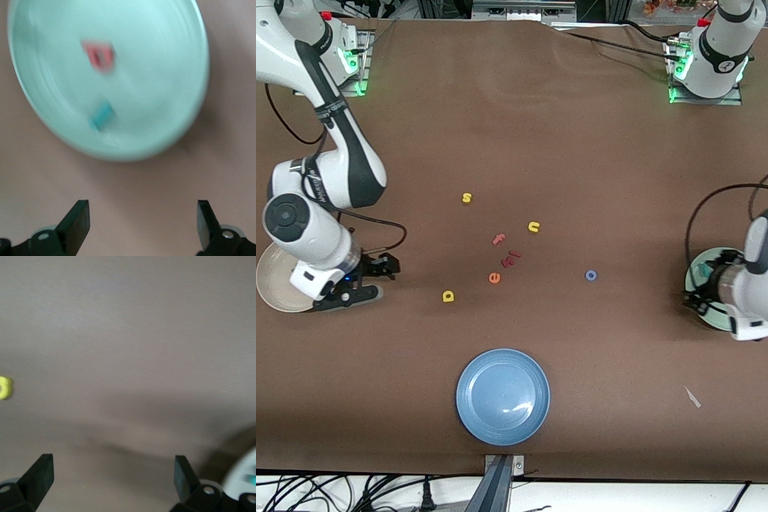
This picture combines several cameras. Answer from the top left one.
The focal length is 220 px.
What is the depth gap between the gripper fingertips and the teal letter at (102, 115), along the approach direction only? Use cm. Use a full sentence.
Along where the gripper points, the separation between its tips and the teal letter at (102, 115) is 9.4 centimeters.

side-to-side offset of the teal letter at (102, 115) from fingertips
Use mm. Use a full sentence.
Centering the tool tip on the teal letter at (102, 115) calls for a sideways translation of 51 millimeters to the left.

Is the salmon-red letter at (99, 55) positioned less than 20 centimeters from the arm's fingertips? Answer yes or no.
Yes.

